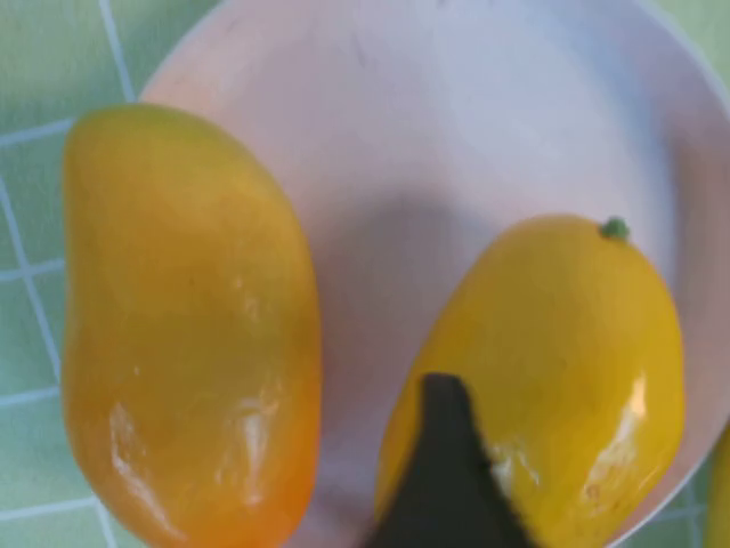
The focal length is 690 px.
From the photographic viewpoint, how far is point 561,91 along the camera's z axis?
196 mm

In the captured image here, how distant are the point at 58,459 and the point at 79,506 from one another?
0.02 meters

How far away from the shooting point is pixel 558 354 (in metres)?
0.14

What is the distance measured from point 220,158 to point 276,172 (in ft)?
0.13

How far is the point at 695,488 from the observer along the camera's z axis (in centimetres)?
21.9

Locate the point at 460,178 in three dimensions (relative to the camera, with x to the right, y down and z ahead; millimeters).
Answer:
(29, -31, 203)

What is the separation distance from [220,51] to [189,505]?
119mm

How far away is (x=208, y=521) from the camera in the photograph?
0.17 m

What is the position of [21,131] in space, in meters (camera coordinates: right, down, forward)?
(-0.104, -0.046, 0.213)

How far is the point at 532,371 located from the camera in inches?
5.71

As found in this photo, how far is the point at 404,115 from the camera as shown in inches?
7.92

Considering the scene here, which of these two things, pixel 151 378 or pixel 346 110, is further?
pixel 346 110

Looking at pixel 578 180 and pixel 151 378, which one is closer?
pixel 151 378

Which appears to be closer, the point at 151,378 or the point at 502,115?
the point at 151,378

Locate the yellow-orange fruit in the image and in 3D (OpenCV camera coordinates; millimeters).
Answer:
(569,343), at (44, 13, 145)

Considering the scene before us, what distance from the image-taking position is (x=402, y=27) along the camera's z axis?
194mm

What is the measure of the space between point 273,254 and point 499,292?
0.06m

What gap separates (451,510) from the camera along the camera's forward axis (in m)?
0.07
